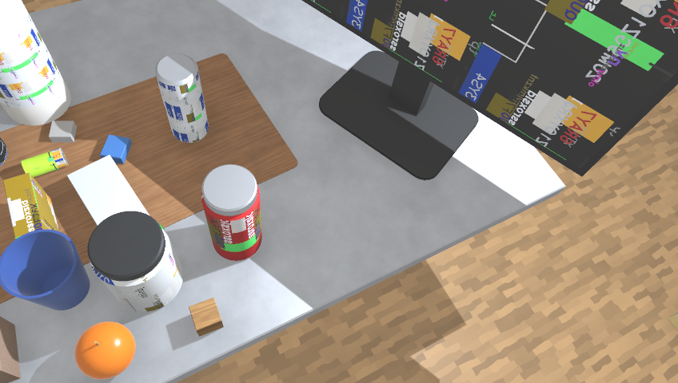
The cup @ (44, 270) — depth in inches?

Roughly 24.5 in from the viewpoint.

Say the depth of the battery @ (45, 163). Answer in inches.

Looks like 27.0 in.

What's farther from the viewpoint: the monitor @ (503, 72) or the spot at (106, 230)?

The monitor @ (503, 72) is further away.

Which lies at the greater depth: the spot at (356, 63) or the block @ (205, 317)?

Probably the spot at (356, 63).

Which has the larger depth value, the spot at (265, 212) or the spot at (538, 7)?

The spot at (265, 212) sits farther back.

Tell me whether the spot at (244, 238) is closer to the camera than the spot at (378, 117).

Yes.

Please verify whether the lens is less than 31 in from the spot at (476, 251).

No.

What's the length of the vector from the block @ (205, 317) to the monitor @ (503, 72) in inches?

Close to 18.4 in.

